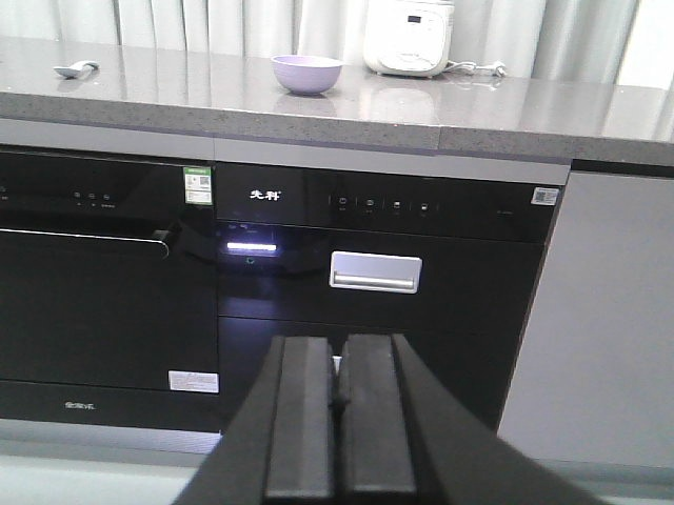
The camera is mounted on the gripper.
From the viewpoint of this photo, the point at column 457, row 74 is 136.1 cm away.
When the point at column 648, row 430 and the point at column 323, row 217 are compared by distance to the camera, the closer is the point at column 323, row 217.
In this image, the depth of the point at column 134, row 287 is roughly 97.4 cm.
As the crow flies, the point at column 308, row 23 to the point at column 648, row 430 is 124.0 cm.
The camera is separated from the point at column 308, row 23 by 136.4 cm.
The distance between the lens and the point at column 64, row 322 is 100.9 cm.
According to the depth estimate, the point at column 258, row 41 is 140.4 cm from the camera.
